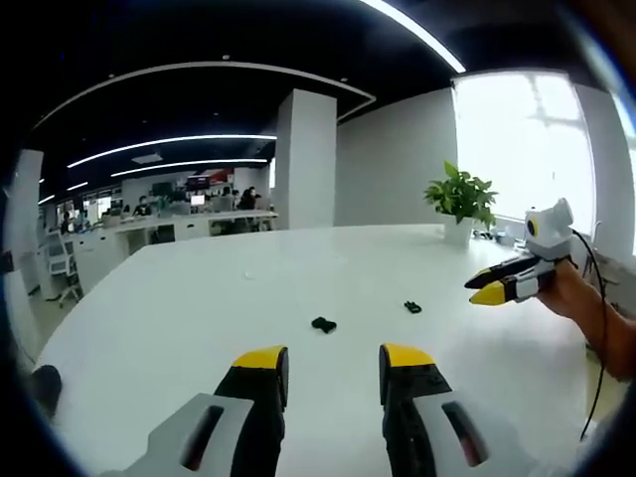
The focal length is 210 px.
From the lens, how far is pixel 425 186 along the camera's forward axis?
2.330 metres

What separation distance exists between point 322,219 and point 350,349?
108.29 inches

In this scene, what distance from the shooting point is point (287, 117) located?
2.423 metres

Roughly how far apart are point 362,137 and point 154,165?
5.264 m

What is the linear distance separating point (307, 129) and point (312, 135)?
0.108 meters

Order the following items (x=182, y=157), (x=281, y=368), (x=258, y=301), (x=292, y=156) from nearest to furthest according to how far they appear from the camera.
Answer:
(x=281, y=368)
(x=258, y=301)
(x=292, y=156)
(x=182, y=157)

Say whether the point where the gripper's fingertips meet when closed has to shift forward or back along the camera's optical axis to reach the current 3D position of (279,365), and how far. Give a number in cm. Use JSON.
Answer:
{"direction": "back", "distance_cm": 4.3}

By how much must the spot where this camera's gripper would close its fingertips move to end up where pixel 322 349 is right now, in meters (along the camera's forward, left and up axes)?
(0.097, 0.003, -0.062)

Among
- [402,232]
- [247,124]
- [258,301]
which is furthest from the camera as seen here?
[247,124]

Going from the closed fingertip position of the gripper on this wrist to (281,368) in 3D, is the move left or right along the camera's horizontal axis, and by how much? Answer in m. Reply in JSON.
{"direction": "left", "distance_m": 0.017}

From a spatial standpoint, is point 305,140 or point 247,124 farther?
point 247,124

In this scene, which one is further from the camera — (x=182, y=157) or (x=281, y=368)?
(x=182, y=157)

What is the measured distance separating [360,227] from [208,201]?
4.227 m

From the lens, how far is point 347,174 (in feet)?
11.814

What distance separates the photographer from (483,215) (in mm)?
714

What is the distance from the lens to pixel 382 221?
3.063 metres

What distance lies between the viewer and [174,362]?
16.4 centimetres

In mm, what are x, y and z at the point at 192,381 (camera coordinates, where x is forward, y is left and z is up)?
(147, 133, -129)

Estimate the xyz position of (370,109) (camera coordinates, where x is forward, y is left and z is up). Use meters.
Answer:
(2.826, -0.698, 2.273)

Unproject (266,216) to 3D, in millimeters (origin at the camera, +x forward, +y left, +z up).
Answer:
(2477, 732, 413)

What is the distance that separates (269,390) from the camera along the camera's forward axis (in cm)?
6.4

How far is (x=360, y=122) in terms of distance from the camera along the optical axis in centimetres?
310.2

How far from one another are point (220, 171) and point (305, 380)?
19.095 feet

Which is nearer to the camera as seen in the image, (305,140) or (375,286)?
(375,286)

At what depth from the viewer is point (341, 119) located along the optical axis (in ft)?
11.104

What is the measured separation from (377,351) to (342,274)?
0.250 meters

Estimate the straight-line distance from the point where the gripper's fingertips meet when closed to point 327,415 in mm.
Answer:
85
